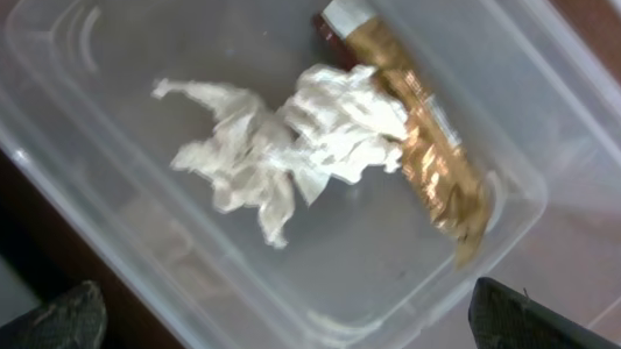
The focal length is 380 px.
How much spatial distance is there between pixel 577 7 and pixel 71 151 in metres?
0.34

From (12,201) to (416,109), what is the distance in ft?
0.86

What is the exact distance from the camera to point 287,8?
24.0 cm

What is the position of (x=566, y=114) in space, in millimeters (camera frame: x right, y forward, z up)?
(170, 257, 40)

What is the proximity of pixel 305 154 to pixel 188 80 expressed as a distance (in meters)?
0.09

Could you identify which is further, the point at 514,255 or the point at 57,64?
the point at 514,255

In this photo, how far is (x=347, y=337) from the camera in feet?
0.84

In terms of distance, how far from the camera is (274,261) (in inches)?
9.79

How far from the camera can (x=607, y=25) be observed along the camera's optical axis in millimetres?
251

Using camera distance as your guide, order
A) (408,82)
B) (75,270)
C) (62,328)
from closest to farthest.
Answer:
(62,328) < (408,82) < (75,270)

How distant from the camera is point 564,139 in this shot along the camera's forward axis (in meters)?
0.26

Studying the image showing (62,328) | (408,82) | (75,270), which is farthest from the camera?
(75,270)

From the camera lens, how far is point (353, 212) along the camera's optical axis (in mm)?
249

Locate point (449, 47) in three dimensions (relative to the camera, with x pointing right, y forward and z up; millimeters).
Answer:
(89, 247, 83)

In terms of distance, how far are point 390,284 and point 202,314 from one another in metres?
0.13

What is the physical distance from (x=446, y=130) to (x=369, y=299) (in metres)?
0.12

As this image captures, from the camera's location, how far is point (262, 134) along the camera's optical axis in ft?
0.74

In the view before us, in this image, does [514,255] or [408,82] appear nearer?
[408,82]

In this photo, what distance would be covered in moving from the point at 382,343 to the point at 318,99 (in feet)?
0.56

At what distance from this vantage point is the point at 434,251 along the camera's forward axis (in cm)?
25.5

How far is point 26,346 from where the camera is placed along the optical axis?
0.215 feet

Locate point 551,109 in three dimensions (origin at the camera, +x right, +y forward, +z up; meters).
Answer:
(0.159, 0.256, 0.043)

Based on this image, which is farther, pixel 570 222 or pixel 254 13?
pixel 570 222
